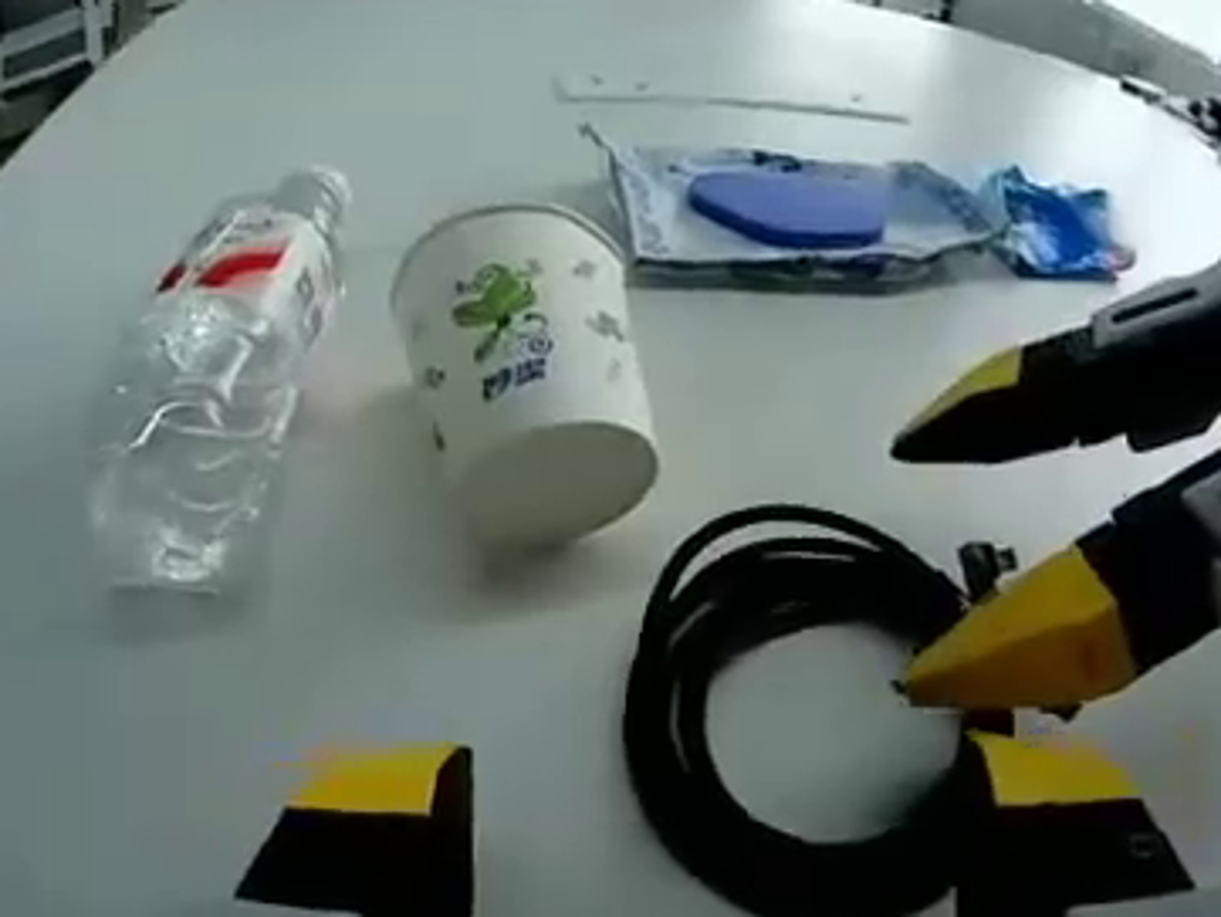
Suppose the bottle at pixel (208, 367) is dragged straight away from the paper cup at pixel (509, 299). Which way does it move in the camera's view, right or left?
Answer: Left.
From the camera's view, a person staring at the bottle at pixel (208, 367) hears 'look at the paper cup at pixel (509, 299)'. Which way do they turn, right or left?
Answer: Right.
